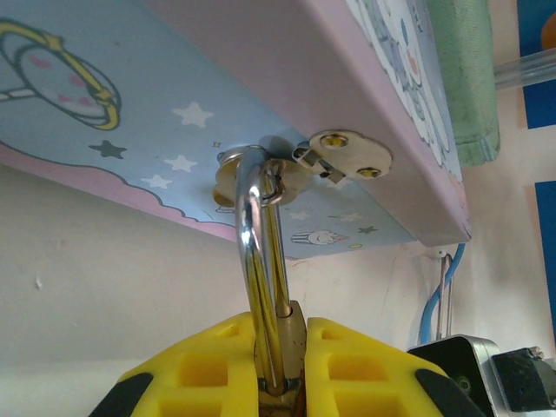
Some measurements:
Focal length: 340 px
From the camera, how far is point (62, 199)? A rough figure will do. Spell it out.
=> nine centimetres
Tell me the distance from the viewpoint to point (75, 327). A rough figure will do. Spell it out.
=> nine centimetres
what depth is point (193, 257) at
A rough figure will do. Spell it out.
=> thirteen centimetres
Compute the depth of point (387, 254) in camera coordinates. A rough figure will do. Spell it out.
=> thirty-one centimetres
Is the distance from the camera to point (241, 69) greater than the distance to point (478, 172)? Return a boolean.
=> false
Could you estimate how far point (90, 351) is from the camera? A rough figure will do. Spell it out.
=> ten centimetres
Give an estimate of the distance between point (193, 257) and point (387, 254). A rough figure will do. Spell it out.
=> twenty-two centimetres
